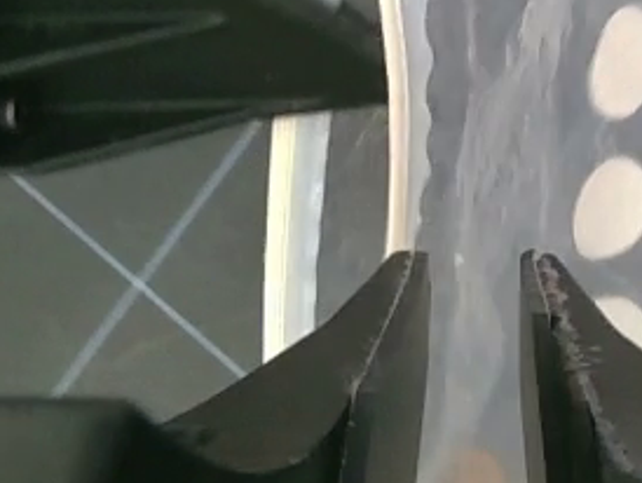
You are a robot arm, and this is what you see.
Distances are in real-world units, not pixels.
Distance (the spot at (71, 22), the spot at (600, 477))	14 centimeters.
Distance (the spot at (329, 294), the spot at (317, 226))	12 centimeters.
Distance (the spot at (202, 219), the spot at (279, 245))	15 centimeters.
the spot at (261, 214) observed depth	36 centimeters.
